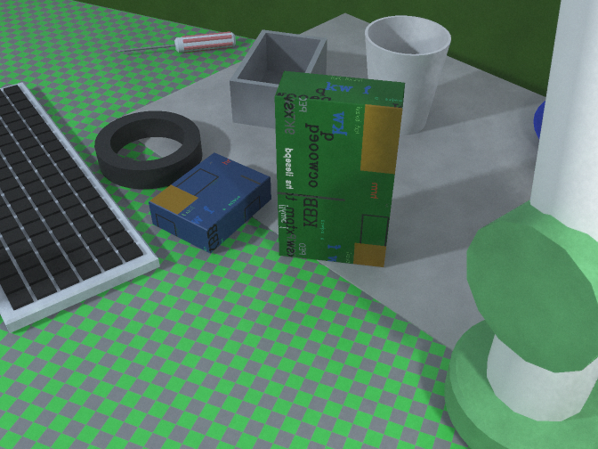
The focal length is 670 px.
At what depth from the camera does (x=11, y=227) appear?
2.044 ft

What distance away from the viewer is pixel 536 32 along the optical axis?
1.056m

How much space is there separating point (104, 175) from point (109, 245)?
0.122 m

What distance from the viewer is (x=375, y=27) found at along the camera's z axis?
73.6 cm

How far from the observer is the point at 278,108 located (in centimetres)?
51.1

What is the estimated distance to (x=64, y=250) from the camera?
60.3 centimetres

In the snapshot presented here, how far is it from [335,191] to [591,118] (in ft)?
0.880

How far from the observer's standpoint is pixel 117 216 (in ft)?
2.094

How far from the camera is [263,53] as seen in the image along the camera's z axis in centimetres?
83.3

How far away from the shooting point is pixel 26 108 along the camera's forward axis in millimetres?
771

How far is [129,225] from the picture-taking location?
62.9 centimetres

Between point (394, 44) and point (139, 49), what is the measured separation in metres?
0.340

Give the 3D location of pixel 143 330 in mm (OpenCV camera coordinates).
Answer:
(-126, 86, 556)

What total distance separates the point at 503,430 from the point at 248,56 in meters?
0.512

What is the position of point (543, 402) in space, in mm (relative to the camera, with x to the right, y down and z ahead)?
(160, 117, 435)

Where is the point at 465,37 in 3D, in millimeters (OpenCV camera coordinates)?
(278, -311, 1109)

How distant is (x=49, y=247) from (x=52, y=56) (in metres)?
0.385
